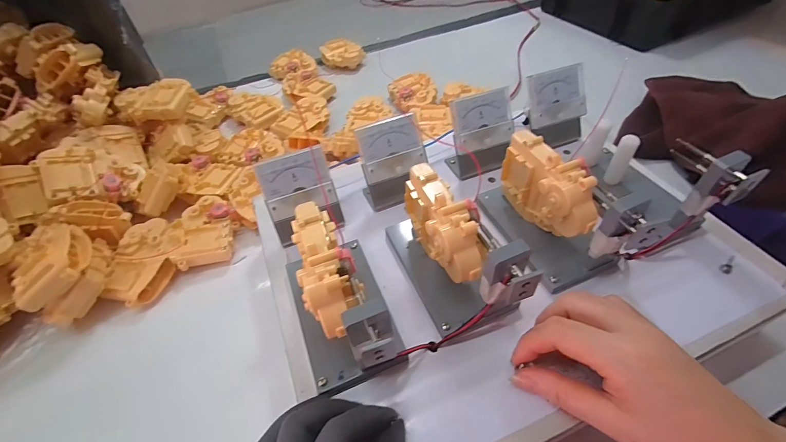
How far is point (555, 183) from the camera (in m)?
0.296
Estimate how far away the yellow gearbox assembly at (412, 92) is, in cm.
60.7
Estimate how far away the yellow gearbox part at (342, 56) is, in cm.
73.4
